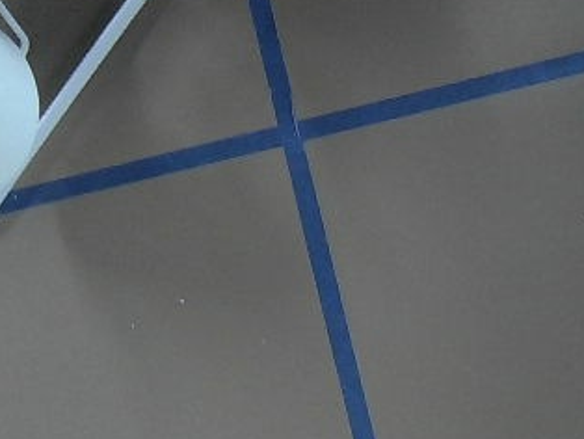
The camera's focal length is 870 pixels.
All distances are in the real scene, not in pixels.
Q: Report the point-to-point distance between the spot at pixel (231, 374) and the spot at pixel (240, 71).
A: 5.7 inches.
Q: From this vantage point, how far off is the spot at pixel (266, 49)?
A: 16.6 inches.
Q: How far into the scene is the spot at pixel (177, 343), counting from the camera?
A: 16.0 inches.
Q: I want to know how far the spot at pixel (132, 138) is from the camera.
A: 16.5 inches.
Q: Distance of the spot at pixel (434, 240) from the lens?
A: 16.0 inches.
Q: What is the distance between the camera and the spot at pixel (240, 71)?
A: 16.6 inches.
